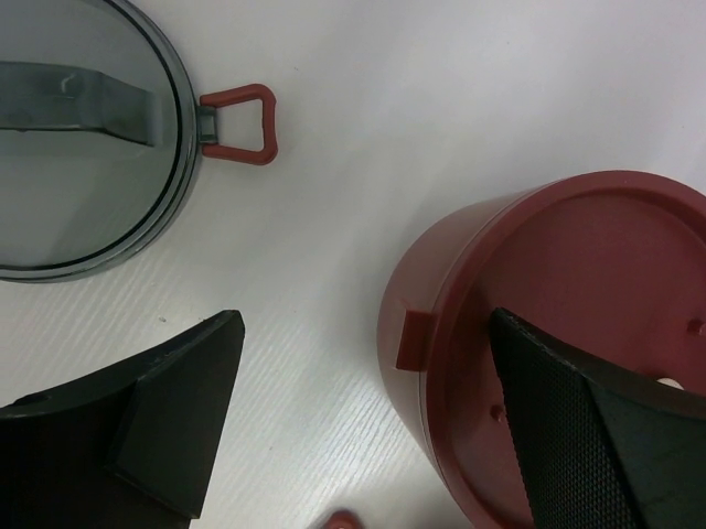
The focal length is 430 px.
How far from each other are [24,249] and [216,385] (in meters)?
0.138

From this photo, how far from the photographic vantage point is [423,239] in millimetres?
220

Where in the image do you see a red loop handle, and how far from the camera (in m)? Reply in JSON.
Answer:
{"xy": [237, 121], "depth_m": 0.215}

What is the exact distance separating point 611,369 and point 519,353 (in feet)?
0.098

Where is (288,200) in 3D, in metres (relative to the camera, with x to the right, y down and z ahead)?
(-0.036, -0.034, 0.222)

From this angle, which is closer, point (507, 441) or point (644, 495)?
point (644, 495)

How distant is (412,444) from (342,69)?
8.15 inches

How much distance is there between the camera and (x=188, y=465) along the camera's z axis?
10.7 cm

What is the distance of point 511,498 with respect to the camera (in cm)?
15.7

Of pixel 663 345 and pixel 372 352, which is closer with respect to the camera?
pixel 663 345

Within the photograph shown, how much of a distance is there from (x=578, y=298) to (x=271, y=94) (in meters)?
0.164

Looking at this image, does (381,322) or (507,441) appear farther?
(381,322)

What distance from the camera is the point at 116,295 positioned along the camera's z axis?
8.27 inches

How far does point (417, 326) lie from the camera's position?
0.143 metres

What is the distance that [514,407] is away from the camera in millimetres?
123

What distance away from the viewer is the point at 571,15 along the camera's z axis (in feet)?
0.808

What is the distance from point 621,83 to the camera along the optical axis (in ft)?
0.833

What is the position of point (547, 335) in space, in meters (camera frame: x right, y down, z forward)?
(0.051, 0.019, 0.116)

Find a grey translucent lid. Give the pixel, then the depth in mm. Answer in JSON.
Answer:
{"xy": [77, 143], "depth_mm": 192}
